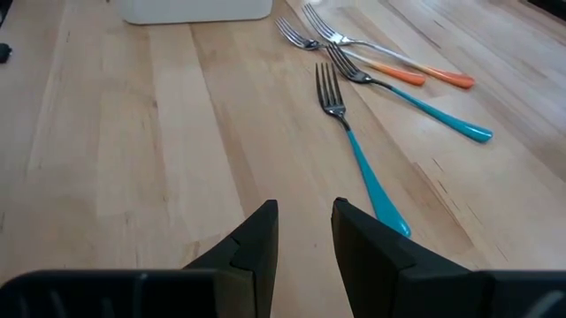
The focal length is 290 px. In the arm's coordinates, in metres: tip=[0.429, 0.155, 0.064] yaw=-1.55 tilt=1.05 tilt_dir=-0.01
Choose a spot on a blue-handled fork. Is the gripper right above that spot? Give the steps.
Blue-handled fork: pixel (476, 132)
Spot straight below the gripper: (293, 276)
Offset right in the image ≈ 0.164 m
Offset up in the image ≈ 0.123 m
Image right, in the arm's axes = (cos(yaw), sin(yaw)) = (cos(-1.55), sin(-1.55)) = (0.021, -1.000)
Image up, in the arm's axes = (-sin(yaw), cos(yaw)) = (1.000, 0.021)
Move = offset right × image right + offset up × image up = 0.164 × (0.021, -1.000) + 0.123 × (1.000, 0.021) = (0.126, -0.161) m
Target = tip + move = (0.429, 0.155) + (0.126, -0.161) = (0.555, -0.006) m
Length of the move = √(0.126² + (-0.161)²) = 0.204 m
Lined up (within 0.02 m)? 0.204 ≥ 0.02, so no
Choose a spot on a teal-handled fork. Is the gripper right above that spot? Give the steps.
Teal-handled fork: pixel (387, 215)
Spot straight below the gripper: (293, 276)
Offset right in the image ≈ 0.066 m
Offset up in the image ≈ 0.042 m
Image right, in the arm's axes = (cos(yaw), sin(yaw)) = (cos(-1.55), sin(-1.55)) = (0.021, -1.000)
Image up, in the arm's axes = (-sin(yaw), cos(yaw)) = (1.000, 0.021)
Move = offset right × image right + offset up × image up = 0.066 × (0.021, -1.000) + 0.042 × (1.000, 0.021) = (0.043, -0.065) m
Target = tip + move = (0.429, 0.155) + (0.043, -0.065) = (0.472, 0.090) m
Length of the move = √(0.043² + (-0.065)²) = 0.078 m
Lined up (within 0.02 m)? 0.078 ≥ 0.02, so no
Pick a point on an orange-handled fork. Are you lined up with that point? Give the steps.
Orange-handled fork: pixel (458, 79)
Spot straight below the gripper: (293, 276)
Offset right in the image ≈ 0.180 m
Offset up in the image ≈ 0.202 m
Image right, in the arm's axes = (cos(yaw), sin(yaw)) = (cos(-1.55), sin(-1.55)) = (0.021, -1.000)
Image up, in the arm's axes = (-sin(yaw), cos(yaw)) = (1.000, 0.021)
Move = offset right × image right + offset up × image up = 0.180 × (0.021, -1.000) + 0.202 × (1.000, 0.021) = (0.206, -0.176) m
Target = tip + move = (0.429, 0.155) + (0.206, -0.176) = (0.635, -0.021) m
Length of the move = √(0.206² + (-0.176)²) = 0.271 m
Lined up (within 0.02 m)? 0.271 ≥ 0.02, so no
